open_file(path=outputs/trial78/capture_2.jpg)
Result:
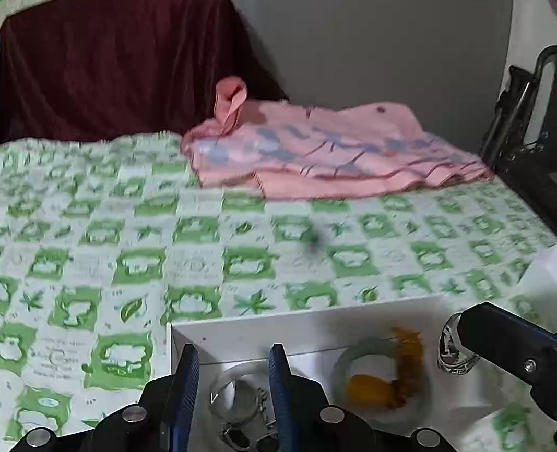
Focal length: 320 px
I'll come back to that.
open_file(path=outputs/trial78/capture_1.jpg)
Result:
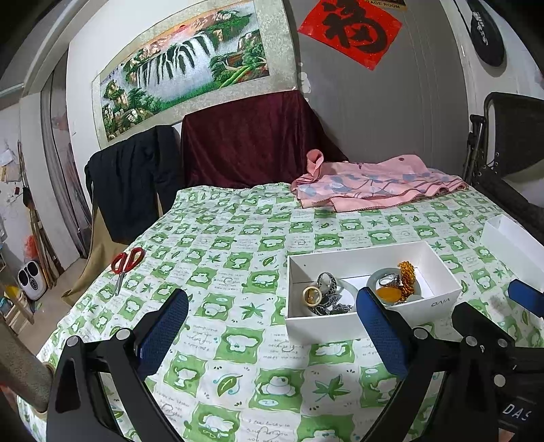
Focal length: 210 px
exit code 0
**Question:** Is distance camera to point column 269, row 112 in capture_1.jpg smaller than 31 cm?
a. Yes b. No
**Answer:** b

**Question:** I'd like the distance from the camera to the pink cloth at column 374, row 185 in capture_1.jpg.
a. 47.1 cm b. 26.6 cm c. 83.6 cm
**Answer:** a

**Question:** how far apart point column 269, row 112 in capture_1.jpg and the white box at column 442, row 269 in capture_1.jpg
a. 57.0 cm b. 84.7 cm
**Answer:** a

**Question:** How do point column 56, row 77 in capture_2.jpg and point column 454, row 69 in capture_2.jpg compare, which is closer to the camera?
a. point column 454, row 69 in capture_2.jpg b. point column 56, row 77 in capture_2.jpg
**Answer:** b

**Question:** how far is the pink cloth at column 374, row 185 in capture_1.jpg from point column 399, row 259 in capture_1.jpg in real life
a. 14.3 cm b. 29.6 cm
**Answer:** b

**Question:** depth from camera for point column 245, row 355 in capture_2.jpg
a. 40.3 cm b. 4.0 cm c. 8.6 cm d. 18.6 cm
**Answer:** d

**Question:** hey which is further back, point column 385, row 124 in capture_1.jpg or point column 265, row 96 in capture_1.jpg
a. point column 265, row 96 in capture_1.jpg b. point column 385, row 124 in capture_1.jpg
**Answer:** b

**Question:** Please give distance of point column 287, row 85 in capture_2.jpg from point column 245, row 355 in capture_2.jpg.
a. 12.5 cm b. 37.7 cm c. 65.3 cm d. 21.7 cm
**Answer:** c

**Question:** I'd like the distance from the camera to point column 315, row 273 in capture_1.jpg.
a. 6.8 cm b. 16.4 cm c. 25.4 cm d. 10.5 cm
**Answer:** c

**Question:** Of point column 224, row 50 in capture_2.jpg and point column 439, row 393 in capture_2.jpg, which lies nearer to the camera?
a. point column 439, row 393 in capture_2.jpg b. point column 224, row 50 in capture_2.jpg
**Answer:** a

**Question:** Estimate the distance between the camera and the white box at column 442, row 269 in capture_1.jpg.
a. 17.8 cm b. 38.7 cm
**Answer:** a

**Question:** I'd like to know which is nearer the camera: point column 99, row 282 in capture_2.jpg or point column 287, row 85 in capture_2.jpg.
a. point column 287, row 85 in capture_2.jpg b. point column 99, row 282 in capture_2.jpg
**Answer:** b

